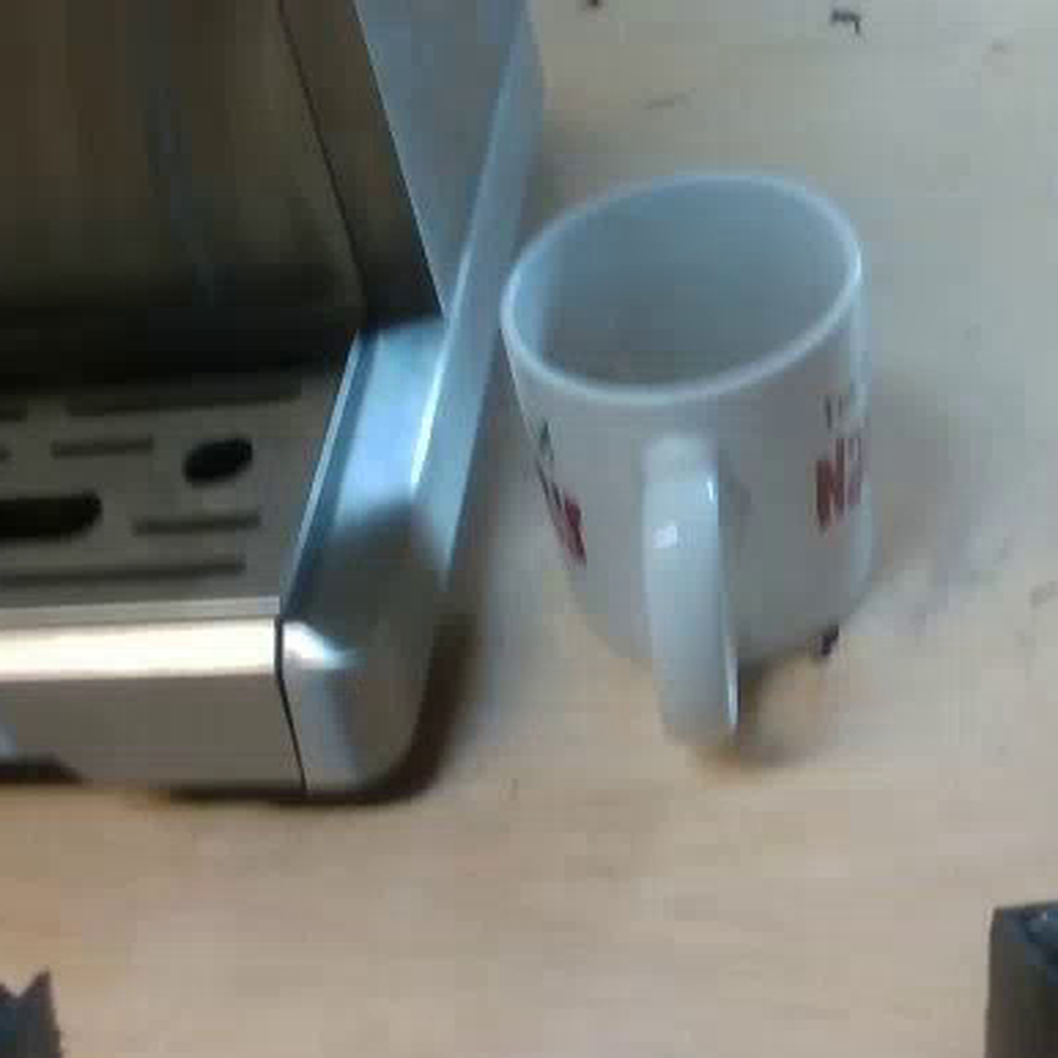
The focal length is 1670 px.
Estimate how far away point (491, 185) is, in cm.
50.1
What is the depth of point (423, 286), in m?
0.452
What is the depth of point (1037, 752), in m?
0.389
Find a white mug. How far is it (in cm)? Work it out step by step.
Pixel: (683, 313)
Endpoints: (655, 181), (770, 652)
Size in the image = sqrt((770 - 655)**2 + (652 - 181)**2) = 485 px
Actual size ~ 11.7 cm
Distance from the camera = focal length * actual size / size in the image = 1670 * 11.7 / 485 = 40.3 cm
